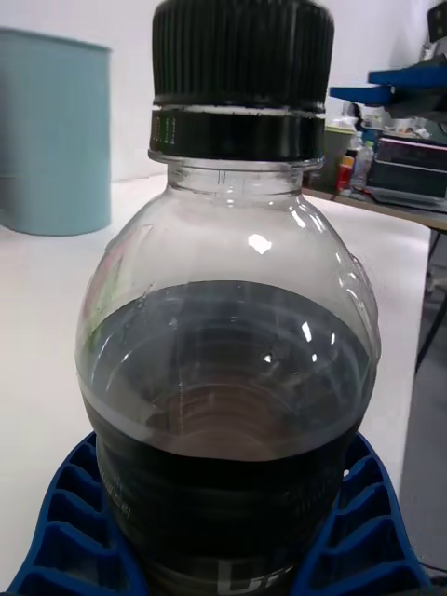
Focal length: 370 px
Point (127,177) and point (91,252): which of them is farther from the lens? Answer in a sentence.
Between point (127,177) and point (91,252), the object deeper in the scene is point (127,177).
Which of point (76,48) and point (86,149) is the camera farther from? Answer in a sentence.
As for point (76,48) and point (86,149), the farther away is point (86,149).
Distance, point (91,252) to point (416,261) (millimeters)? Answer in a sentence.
The distance of point (91,252) from point (416,261) is about 486 millimetres.
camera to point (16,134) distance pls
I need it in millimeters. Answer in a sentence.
The distance between the camera and point (16,134) comes out to 418 millimetres.
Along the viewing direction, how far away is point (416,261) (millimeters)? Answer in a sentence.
Judging by eye, point (416,261) is 575 millimetres from the camera.
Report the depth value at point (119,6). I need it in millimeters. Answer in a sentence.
Point (119,6) has a depth from the camera of 607 millimetres.
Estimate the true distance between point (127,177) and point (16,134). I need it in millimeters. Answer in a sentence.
The segment joining point (127,177) and point (16,134) has a length of 371 millimetres.
